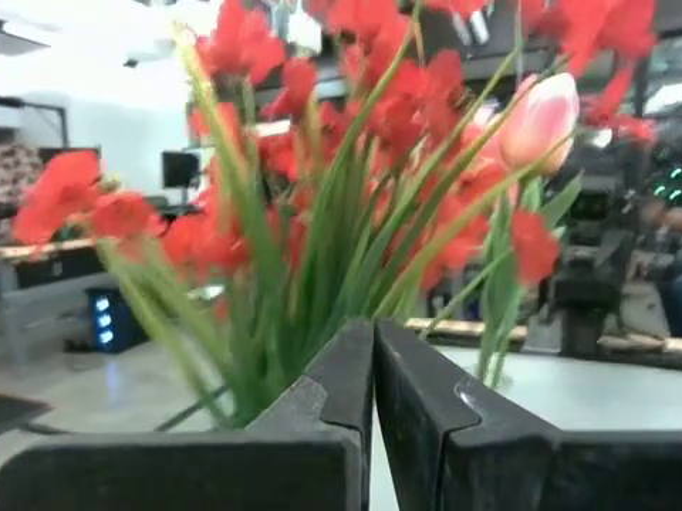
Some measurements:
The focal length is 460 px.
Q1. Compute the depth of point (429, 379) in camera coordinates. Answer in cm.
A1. 7

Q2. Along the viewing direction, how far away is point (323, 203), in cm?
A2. 18

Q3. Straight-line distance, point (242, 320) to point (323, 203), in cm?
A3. 6

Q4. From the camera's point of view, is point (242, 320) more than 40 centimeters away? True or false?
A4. False.

